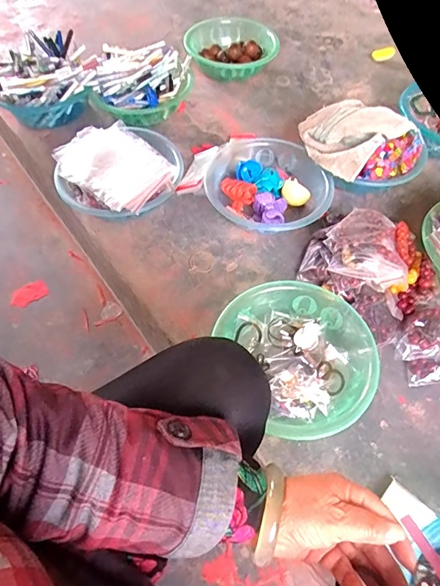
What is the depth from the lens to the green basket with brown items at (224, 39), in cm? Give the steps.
Opposite edges: (183, 47), (280, 47)
Physical size parallel to the image plane ≈ 24.7 cm
Apparent size = 280 − 183 = 97 px
Focal length ≈ 420 px
Depth = focal length × physical size ÷ apparent size = 420 × 24.7 ÷ 97 = 106.9 cm
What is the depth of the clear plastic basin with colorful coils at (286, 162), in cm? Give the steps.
Opposite edges: (203, 186), (334, 186)
Physical size parallel to the image plane ≈ 25.6 cm
Apparent size = 334 − 203 = 131 px
Depth = focal length × physical size ÷ apparent size = 420 × 25.6 ÷ 131 = 82.1 cm
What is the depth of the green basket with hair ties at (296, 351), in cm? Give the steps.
Opposite edges: (263, 283), (345, 429)
Physical size parallel to the image plane ≈ 25.5 cm
Apparent size = √((345 − 263)² + (429 − 283)²) = 167 px
Depth = focal length × physical size ÷ apparent size = 420 × 25.5 ÷ 167 = 64.1 cm
